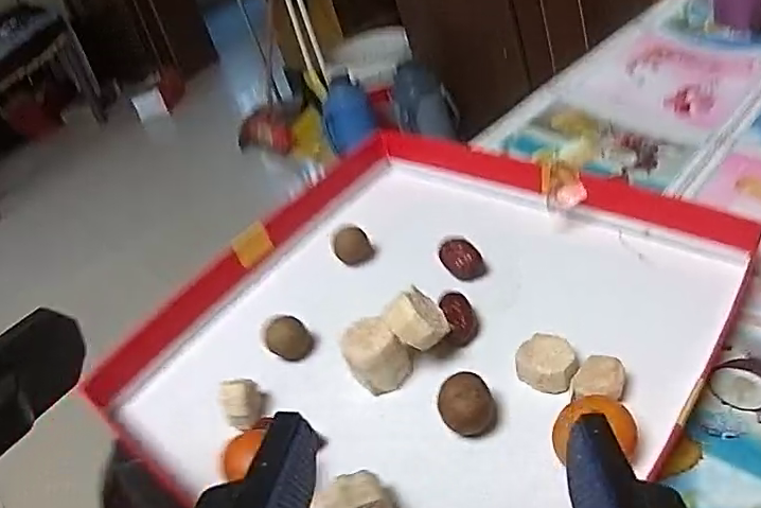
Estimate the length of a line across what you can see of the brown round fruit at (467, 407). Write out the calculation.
Real size ≈ 2.8 cm
Endpoints: (452, 375), (482, 437)
Size in pixels = sqrt((482 - 452)^2 + (437 - 375)^2) = 69 px
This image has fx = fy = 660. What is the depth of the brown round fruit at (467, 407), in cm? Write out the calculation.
Distance = focal length * real size / size in pixels = 660 * 2.8 / 69 = 26.8 cm
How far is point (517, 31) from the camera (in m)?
1.545
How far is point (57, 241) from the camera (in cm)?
222.0
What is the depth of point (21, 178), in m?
2.941
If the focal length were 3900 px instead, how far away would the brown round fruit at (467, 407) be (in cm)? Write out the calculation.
Distance = focal length * real size / size in pixels = 3900 * 2.8 / 69 = 158.3 cm
